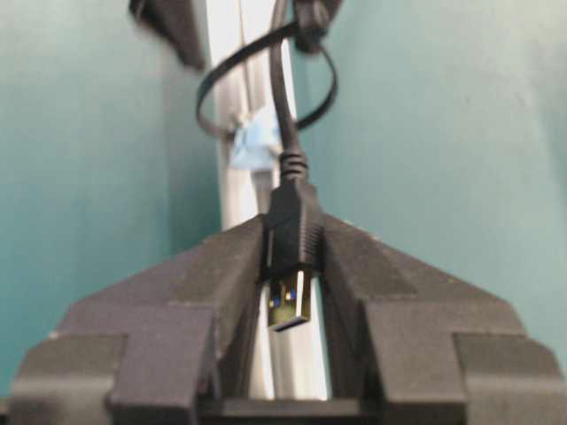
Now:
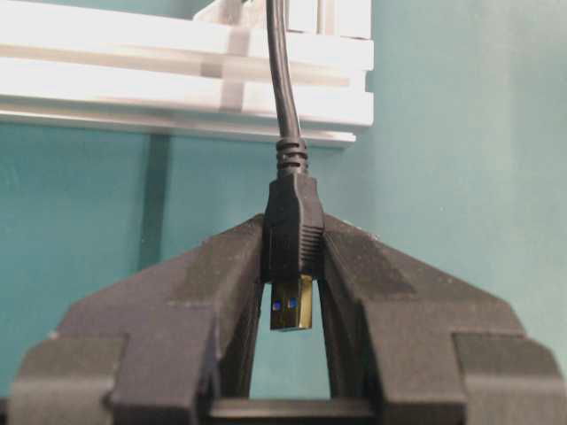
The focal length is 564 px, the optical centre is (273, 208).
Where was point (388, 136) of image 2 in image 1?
out of view
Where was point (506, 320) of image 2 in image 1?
on the gripper
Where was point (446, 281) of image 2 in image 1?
on the gripper
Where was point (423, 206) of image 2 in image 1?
out of view
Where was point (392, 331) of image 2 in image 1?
on the gripper
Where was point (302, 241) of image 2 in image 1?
moved
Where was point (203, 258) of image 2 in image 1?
on the gripper
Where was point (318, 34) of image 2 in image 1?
out of view
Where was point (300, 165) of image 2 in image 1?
moved
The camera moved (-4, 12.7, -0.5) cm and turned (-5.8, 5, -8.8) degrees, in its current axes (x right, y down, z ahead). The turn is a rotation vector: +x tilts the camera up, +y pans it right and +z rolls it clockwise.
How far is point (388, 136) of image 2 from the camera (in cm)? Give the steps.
Same point in image 1: out of view, so can't triangulate
Depth ≈ 21.2 cm
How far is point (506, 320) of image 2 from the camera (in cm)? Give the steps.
Same point in image 1: it moves with the camera, so can't triangulate
Depth ≈ 7.7 cm
